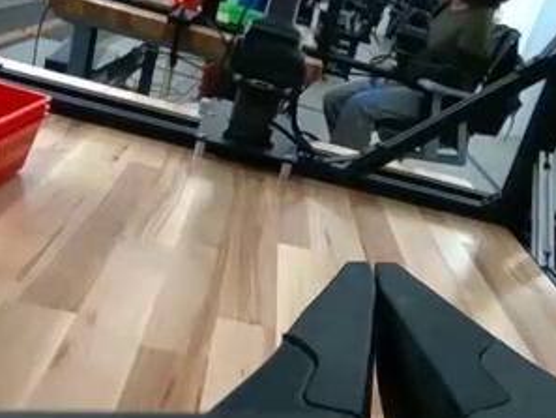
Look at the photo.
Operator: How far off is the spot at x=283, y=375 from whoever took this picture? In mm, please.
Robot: 66 millimetres
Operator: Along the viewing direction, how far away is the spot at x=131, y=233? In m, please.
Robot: 0.541 metres
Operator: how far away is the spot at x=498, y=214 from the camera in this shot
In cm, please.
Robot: 80.9 centimetres
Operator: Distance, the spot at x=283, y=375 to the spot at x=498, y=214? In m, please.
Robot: 0.802 metres
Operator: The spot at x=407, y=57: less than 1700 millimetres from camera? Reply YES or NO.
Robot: NO
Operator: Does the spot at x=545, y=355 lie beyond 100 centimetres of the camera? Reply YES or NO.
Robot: NO
